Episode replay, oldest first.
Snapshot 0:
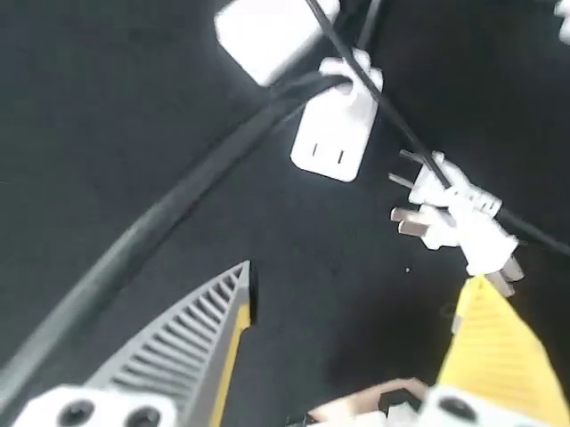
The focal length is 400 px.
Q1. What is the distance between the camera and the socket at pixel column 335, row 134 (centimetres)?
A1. It's about 18.0 centimeters away.

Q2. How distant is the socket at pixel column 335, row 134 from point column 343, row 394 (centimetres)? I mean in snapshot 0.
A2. I get 13.6 centimeters.

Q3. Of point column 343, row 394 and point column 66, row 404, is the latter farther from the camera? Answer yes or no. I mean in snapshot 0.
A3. no

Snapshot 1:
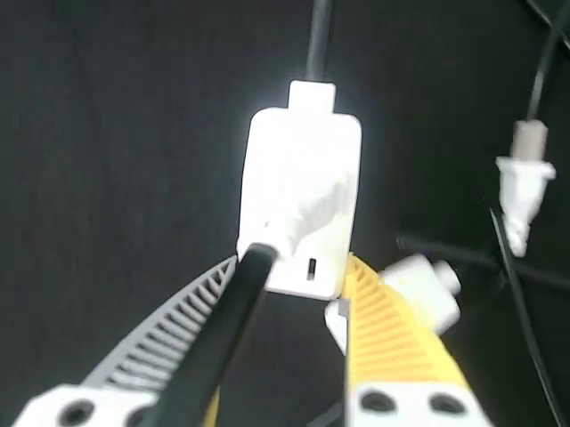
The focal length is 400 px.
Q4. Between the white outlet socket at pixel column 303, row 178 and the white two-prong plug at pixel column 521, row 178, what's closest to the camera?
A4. The white outlet socket is in front.

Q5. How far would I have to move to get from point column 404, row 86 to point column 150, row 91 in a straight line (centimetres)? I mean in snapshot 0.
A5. Roughly 12.2 centimeters.

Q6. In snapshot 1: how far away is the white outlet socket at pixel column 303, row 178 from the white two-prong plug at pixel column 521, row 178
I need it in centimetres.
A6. I'd say 12.2 centimeters.

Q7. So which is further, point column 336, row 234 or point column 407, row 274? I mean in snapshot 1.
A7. Point column 407, row 274 is the more distant one.

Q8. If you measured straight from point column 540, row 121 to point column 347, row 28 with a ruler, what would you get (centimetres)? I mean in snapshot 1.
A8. Roughly 10.0 centimeters in a straight line.

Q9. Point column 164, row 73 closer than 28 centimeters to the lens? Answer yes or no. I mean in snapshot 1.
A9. yes

